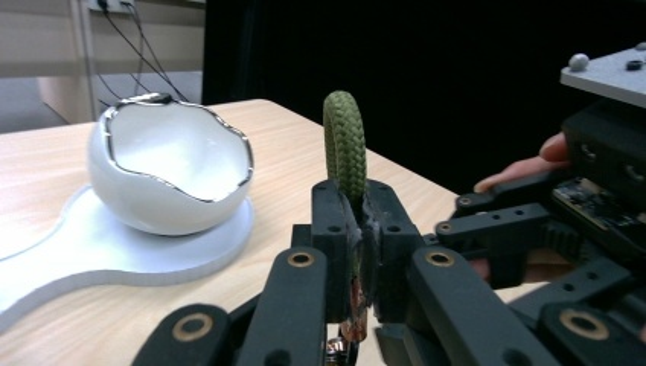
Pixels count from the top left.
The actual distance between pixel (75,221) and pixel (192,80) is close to 1822 mm.
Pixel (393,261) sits 80 mm from the camera.
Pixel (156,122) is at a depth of 302 mm.
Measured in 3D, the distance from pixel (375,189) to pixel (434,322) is 52 mm.
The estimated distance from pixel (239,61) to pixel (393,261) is 1551 mm.
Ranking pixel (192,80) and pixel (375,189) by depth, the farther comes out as pixel (192,80).
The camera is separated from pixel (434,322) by 60 mm.
